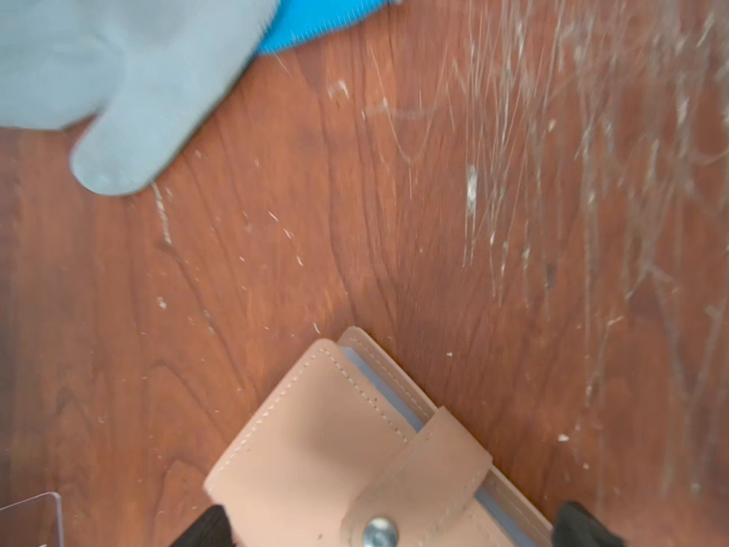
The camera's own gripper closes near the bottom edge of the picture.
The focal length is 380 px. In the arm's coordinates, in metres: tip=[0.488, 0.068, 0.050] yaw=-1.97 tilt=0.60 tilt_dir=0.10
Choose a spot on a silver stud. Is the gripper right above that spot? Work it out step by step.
Silver stud: at (382, 533)
Where the gripper would land: (401, 503)
Gap right in the image ≈ -0.004 m
Gap up in the image ≈ -0.008 m
Image right, in the arm's axes = (cos(yaw), sin(yaw)) = (cos(-1.97), sin(-1.97)) = (-0.389, -0.921)
Image up, in the arm's axes = (-sin(yaw), cos(yaw)) = (0.921, -0.389)
Move = gap right · image right + gap up · image up = -0.004 · (-0.389, -0.921) + (-0.008) · (0.921, -0.389) = (-0.006, 0.007) m
Target = tip + move = (0.488, 0.068) + (-0.006, 0.007) = (0.482, 0.075) m
Length of the move = √((-0.006)² + 0.007²) = 0.009 m
Lined up (within 0.02 m)? 0.009 < 0.02, so yes
